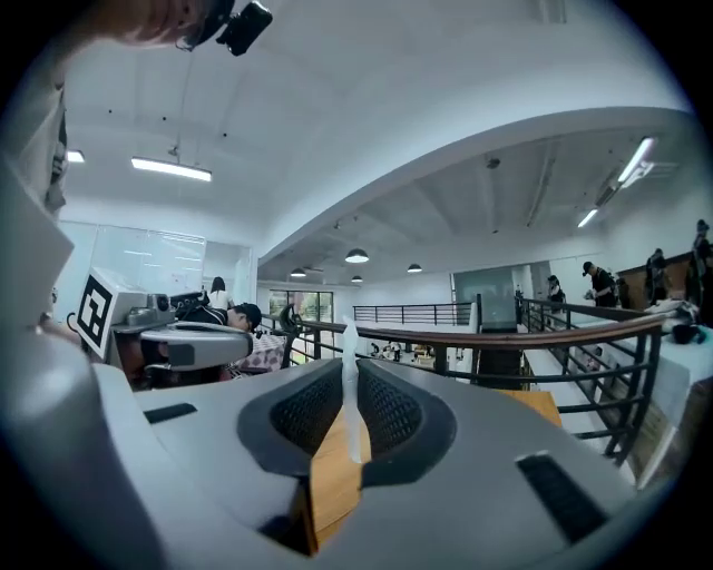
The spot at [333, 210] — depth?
5.7 ft

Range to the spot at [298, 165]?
8.4 ft

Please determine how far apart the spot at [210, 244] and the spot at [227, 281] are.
2.8 ft

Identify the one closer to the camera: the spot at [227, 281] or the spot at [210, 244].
The spot at [210, 244]

